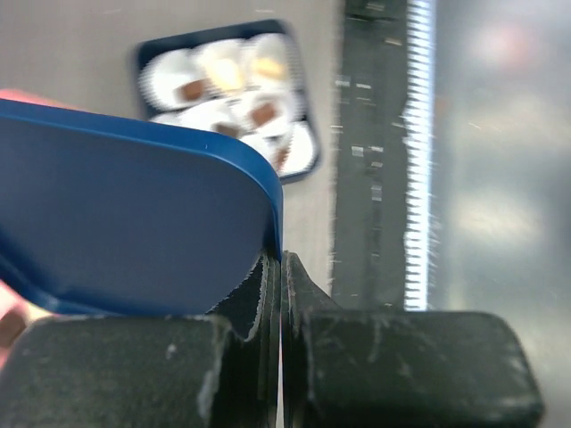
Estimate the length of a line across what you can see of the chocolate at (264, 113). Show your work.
Actual size ~ 3.1 cm
Endpoints: (253, 120), (274, 108)
Size in pixels = sqrt((274 - 253)**2 + (120 - 108)**2) = 24 px
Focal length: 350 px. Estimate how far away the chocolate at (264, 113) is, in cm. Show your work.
Distance from the camera = focal length * actual size / size in pixels = 350 * 3.1 / 24 = 45.2 cm
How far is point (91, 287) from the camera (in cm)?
22.4
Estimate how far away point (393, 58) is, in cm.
46.9
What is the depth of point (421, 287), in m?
0.458
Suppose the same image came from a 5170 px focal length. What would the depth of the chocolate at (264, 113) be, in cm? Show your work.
Distance from the camera = focal length * actual size / size in pixels = 5170 * 3.1 / 24 = 667.8 cm
